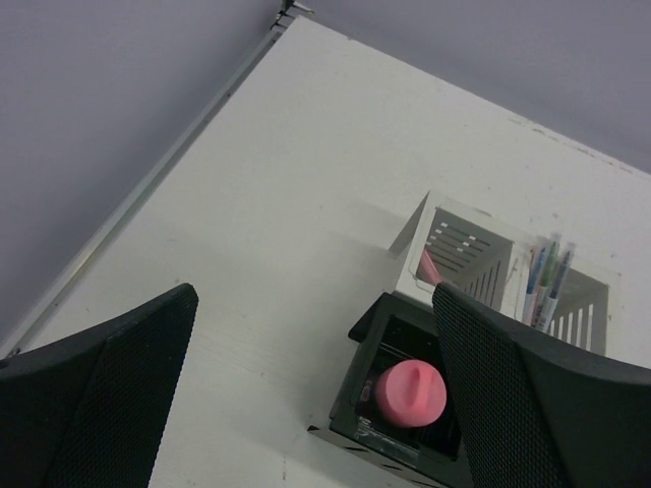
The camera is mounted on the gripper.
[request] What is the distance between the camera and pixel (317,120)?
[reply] 21.4 in
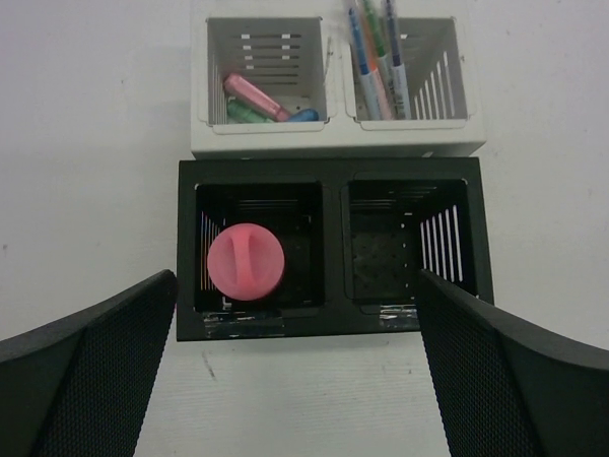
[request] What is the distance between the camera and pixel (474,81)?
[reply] 10.1 in
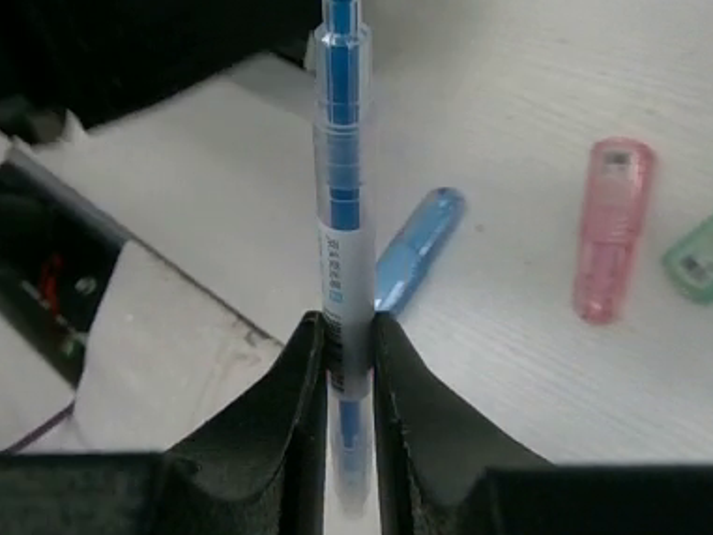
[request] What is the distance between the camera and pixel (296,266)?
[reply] 17.8 in
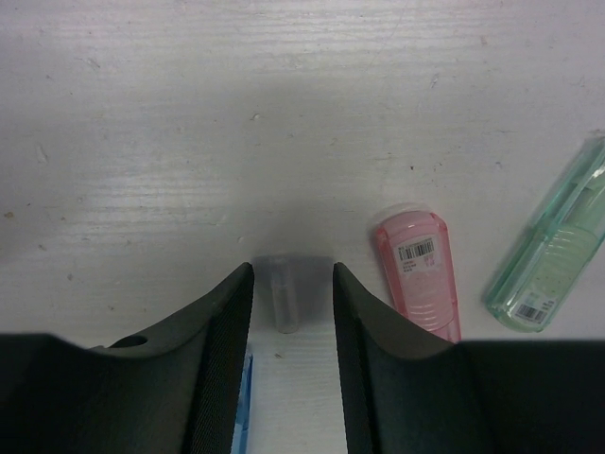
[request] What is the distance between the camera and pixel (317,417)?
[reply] 7.2 in
